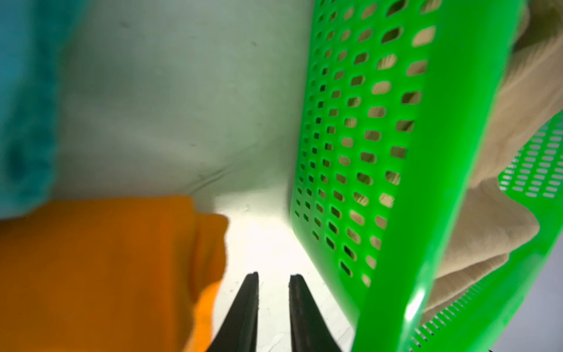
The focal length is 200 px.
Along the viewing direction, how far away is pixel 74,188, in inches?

About 3.4 inches.

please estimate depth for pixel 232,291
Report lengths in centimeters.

Depth: 14.0 centimeters.

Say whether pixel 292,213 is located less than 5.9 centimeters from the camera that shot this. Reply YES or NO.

NO

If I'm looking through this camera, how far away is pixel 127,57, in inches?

3.3 inches.

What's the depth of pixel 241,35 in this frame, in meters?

It's about 0.104 meters away.

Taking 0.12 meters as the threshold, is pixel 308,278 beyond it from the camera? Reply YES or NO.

YES

